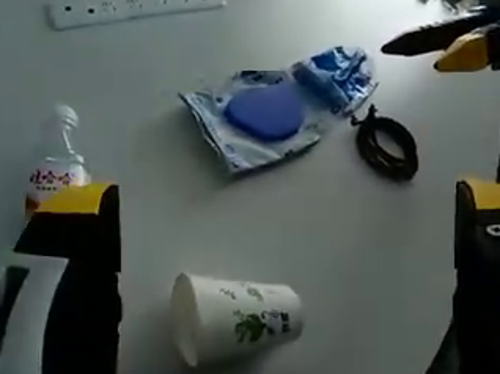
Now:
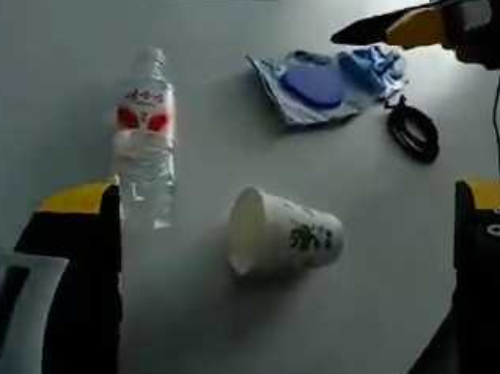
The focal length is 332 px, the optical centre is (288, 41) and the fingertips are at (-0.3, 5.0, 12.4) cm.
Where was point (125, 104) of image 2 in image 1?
[29, 190]
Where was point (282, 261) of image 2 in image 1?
[232, 353]
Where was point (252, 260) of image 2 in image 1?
[197, 356]
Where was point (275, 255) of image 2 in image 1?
[222, 351]
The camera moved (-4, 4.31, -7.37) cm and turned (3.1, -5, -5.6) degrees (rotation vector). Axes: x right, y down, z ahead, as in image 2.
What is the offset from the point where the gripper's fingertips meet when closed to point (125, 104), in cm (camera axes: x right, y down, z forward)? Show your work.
In image 1: (29, 190)
Lens distortion: too large to triangulate
Depth by eye: about 24.2 cm
Right of the camera: about -13.2 cm
Down from the camera: about 5.1 cm
Offset = (right, down, depth) - fingertips = (-13.2, 5.1, 24.2) - (-0.3, 5.0, 12.4) = (-12.9, 0.1, 11.8) cm
Would the fingertips close on that exact spot? no
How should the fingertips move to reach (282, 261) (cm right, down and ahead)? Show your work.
In image 1: (232, 353)
Lens distortion: too large to triangulate
Depth by eye: about 20.7 cm
Right of the camera: about -0.4 cm
Down from the camera: about 16.3 cm
Offset = (right, down, depth) - fingertips = (-0.4, 16.3, 20.7) - (-0.3, 5.0, 12.4) = (-0.1, 11.3, 8.3) cm
Would the fingertips close on that exact spot? no
